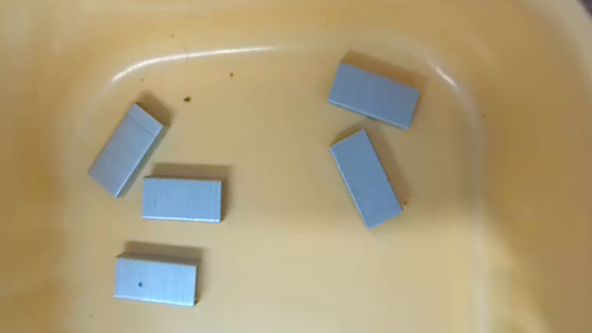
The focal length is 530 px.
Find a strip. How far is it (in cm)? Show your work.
Position in the image: (127, 149)
Edge pixels: (102, 186), (150, 115)
Size in the image = √((150 - 102)² + (186 - 115)²) = 86 px
True size ≈ 2.7 cm
Depth = focal length × true size / size in the image = 530 × 2.7 / 86 = 16.6 cm
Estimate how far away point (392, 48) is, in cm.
16.5
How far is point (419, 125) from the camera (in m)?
0.167
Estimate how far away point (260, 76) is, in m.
0.172
